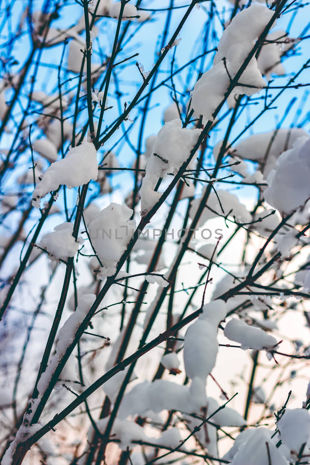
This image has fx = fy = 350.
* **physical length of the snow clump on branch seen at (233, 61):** 16.0 centimetres
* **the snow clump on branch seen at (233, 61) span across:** 7.4 centimetres
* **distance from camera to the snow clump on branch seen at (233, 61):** 44.5 centimetres
